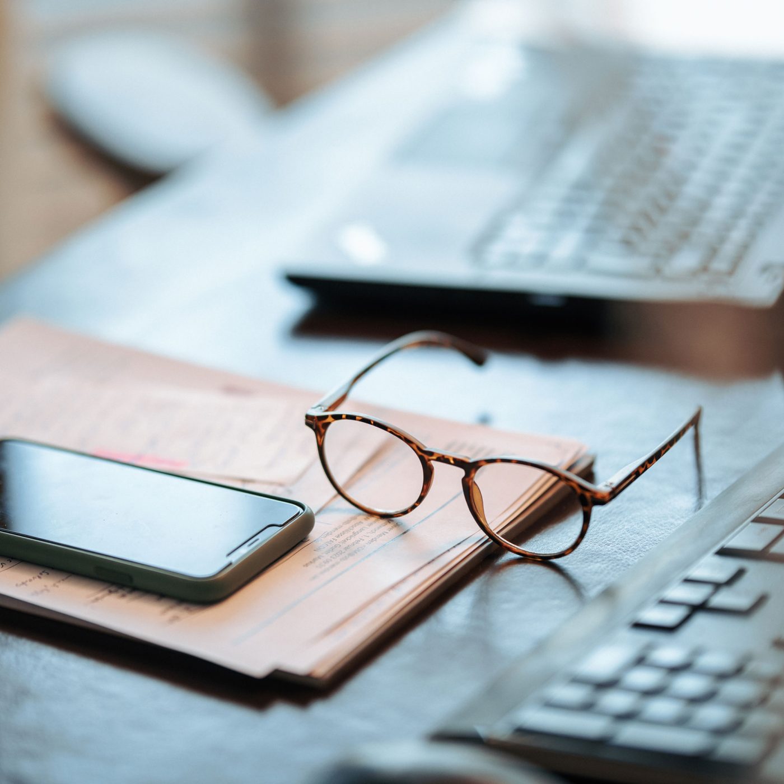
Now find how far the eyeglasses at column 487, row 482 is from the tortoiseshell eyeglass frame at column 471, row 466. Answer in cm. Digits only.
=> 3.9
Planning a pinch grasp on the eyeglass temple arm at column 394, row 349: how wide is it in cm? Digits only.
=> 0.5
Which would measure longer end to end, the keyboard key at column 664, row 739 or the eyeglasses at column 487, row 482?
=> eyeglasses
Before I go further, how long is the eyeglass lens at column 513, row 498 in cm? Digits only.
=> 4.9
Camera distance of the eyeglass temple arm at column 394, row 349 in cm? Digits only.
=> 78.0
